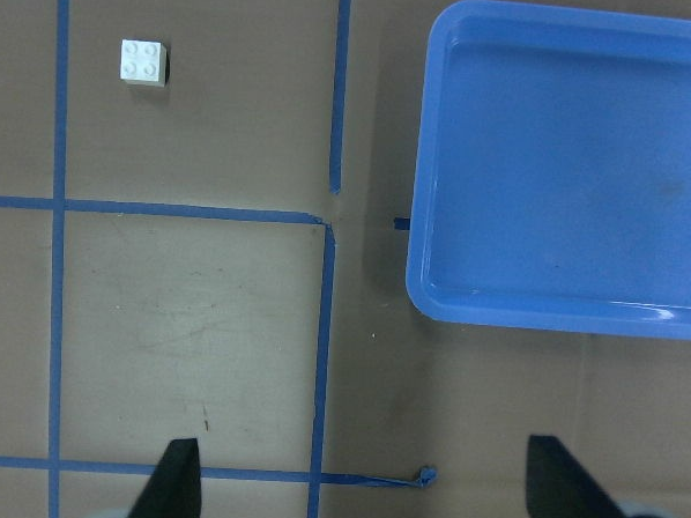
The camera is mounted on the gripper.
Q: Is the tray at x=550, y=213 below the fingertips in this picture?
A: no
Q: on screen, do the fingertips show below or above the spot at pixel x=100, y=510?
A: above
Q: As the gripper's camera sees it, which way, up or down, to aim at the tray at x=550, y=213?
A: up
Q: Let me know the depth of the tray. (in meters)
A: 0.475
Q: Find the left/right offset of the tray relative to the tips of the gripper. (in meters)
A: 0.185 to the right
